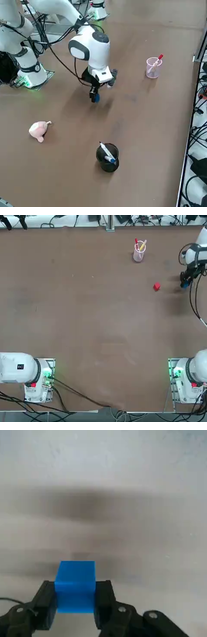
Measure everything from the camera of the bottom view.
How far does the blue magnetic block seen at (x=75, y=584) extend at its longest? approximately 1.7 inches
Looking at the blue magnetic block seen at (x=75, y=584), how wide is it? approximately 1.2 inches
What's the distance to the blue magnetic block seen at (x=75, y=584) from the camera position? approximately 4.8 inches
